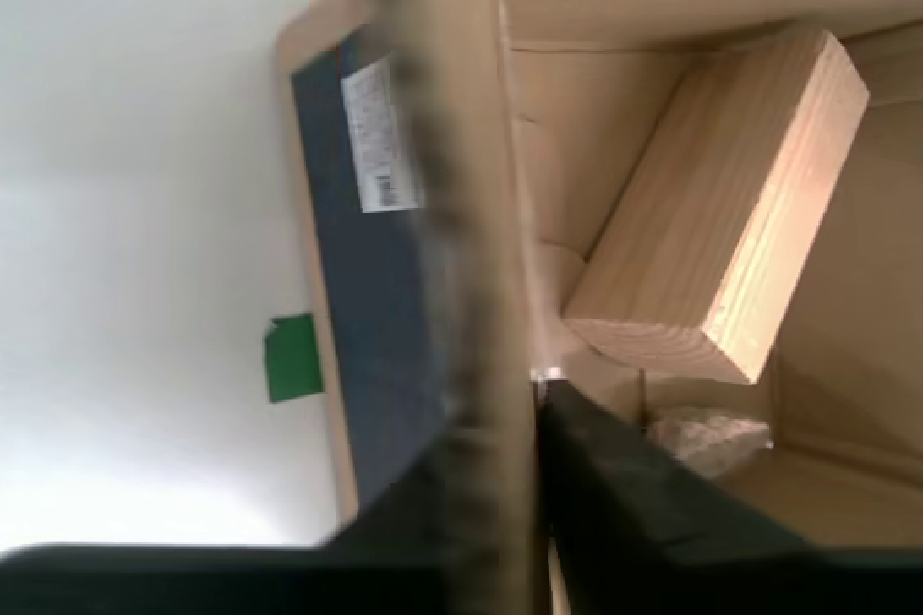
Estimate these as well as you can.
How far back from the lens is the wooden block at x=690, y=277 in centimeters? Format: JSON
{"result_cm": 20.3}

Grasp planning: width of the wooden block at x=690, y=277 in centimeters? Format: JSON
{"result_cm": 6.6}

What is the true length of the wooden block at x=690, y=277, not its size in pixels in centimeters? Format: JSON
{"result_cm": 12.9}

